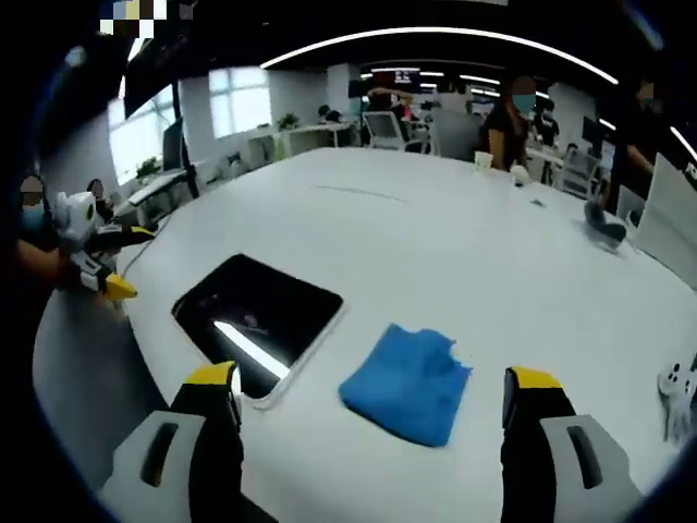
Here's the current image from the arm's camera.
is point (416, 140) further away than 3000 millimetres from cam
nope

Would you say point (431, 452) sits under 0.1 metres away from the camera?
nope

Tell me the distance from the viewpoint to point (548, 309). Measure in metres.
0.238 metres

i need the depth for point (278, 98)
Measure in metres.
4.215 metres

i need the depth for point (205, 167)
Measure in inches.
140.3 inches

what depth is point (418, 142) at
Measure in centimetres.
213.0 centimetres

